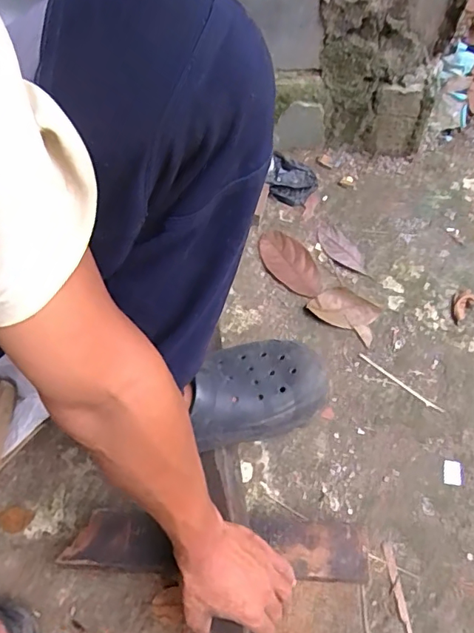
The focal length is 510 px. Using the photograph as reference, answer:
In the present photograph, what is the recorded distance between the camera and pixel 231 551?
19.78 inches

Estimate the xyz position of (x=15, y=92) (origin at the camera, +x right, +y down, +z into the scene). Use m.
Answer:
(-0.096, -0.097, 0.217)

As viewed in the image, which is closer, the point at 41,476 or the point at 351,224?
the point at 41,476

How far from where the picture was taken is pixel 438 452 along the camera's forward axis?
0.741 m

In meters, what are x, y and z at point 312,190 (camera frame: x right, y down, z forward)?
(0.138, -0.232, 0.920)

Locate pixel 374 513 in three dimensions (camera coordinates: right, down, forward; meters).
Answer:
(0.189, 0.270, 0.709)

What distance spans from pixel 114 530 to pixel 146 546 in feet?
0.138

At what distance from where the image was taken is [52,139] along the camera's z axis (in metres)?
0.239

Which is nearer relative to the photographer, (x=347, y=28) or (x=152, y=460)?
(x=152, y=460)

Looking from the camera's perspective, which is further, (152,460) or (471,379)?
(471,379)

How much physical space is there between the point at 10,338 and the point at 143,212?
9.6 cm

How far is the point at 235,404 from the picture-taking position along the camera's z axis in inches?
22.28

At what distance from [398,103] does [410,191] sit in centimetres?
16.1

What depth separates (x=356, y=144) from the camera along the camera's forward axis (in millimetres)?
959

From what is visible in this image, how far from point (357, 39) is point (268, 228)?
0.334 m

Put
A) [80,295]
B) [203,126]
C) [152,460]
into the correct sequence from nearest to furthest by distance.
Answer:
[203,126] → [80,295] → [152,460]

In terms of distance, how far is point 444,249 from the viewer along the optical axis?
88.0cm

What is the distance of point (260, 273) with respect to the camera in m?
0.856

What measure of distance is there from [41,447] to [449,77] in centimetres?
102.2

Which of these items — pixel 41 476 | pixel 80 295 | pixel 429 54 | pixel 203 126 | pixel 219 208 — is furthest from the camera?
pixel 429 54

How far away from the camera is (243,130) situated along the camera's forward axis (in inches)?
10.42

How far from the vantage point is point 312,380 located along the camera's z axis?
560mm

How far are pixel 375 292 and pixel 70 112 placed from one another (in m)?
0.684
